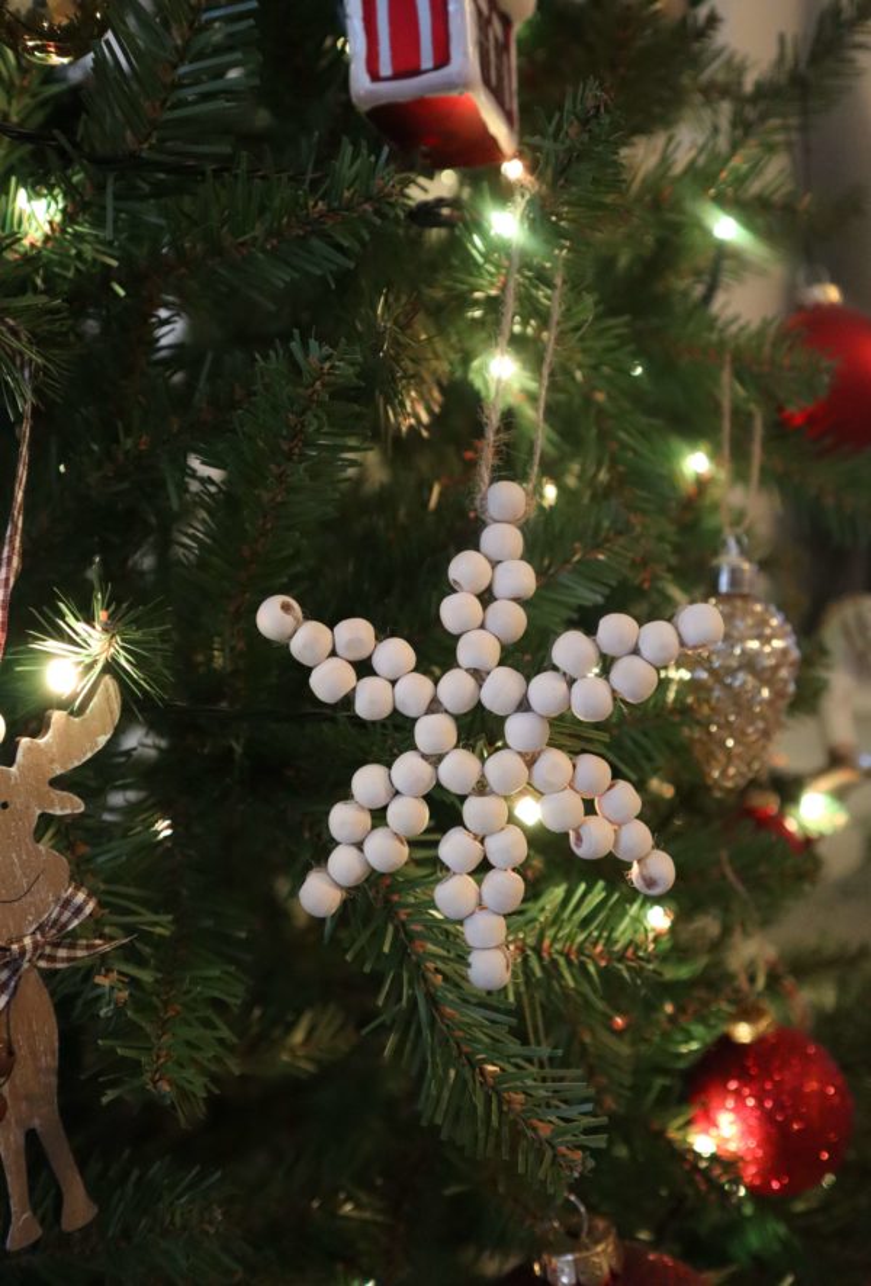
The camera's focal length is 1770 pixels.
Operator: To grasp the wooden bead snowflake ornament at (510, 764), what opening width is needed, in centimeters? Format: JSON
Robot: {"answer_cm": 11.6}
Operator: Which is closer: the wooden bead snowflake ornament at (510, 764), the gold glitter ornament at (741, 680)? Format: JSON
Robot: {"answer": "wooden bead snowflake ornament"}
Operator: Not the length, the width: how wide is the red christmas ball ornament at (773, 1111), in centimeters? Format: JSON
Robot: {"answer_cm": 5.3}
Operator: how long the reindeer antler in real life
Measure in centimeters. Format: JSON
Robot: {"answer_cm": 3.4}
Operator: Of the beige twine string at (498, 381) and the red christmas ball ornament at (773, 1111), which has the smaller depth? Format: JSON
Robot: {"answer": "beige twine string"}
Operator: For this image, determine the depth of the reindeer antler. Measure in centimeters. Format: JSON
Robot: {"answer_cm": 42.2}
